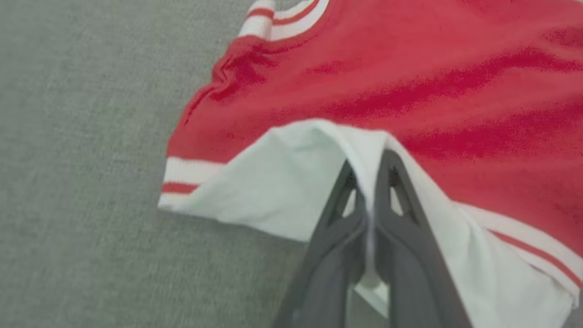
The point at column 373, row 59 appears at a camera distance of 7.6 inches.
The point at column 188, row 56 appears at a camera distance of 8.3 inches.
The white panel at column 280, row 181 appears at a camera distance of 5.4 inches.
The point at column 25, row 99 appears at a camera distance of 7.4 inches.
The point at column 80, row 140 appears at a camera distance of 7.0 inches.
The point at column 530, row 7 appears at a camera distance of 9.1 inches.
